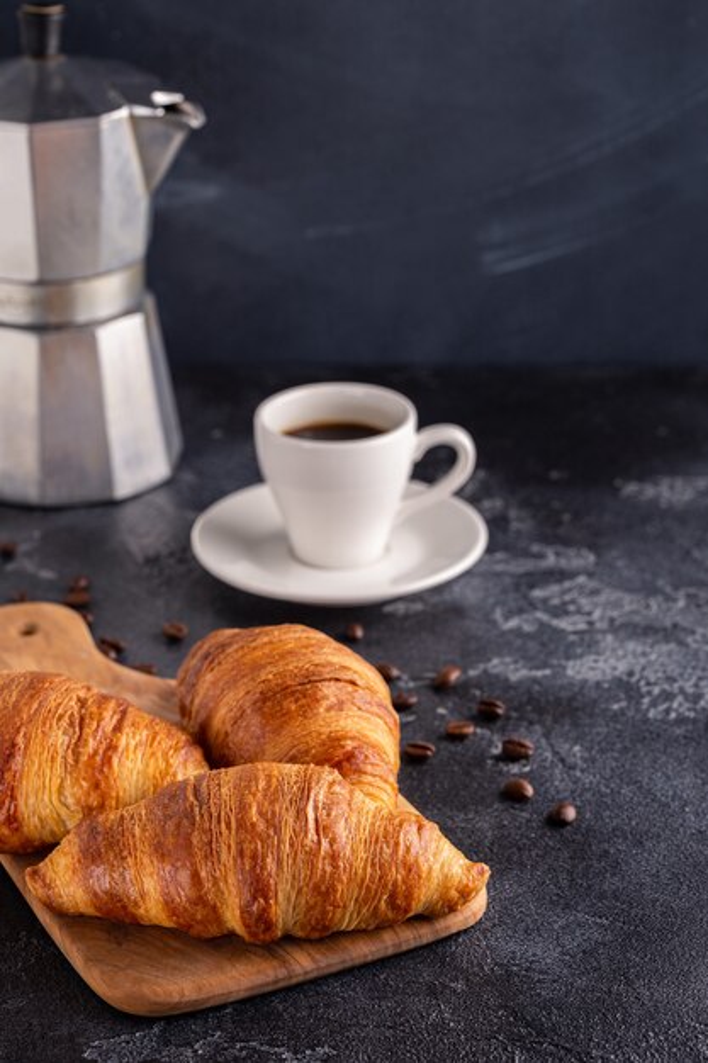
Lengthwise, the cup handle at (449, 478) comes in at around forty-seven millimetres.
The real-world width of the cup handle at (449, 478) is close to twenty-five millimetres.
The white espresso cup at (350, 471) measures seventy-three millimetres across.
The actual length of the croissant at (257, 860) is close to one hundred forty-three millimetres.
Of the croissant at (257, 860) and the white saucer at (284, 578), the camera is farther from the white saucer.
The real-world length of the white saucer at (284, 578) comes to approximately one hundred eighteen millimetres.
